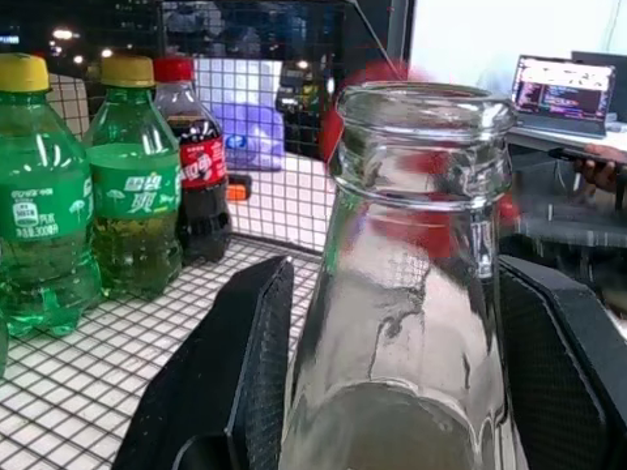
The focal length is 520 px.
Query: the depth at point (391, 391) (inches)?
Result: About 3 inches.
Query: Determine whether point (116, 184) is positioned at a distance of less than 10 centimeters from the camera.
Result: No
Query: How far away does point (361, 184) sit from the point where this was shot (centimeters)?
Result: The depth is 9 centimeters.
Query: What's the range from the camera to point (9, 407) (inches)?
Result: 11 inches from the camera.
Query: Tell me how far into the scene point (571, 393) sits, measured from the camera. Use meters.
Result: Its depth is about 0.07 meters.
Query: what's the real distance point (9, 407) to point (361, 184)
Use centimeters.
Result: My estimate is 26 centimeters.
